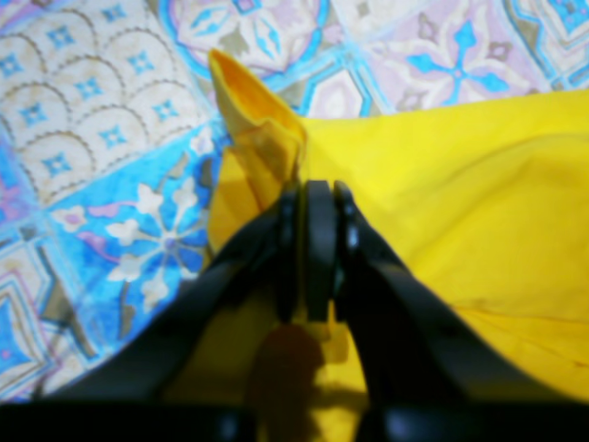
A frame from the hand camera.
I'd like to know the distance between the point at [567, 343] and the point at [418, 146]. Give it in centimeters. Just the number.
12.1
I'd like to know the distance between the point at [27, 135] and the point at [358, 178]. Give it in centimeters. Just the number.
16.8
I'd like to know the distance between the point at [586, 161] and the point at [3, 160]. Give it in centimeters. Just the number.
29.8
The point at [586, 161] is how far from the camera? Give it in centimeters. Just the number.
16.4
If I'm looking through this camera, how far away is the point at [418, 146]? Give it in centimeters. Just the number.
17.0
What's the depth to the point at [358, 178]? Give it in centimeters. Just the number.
16.7
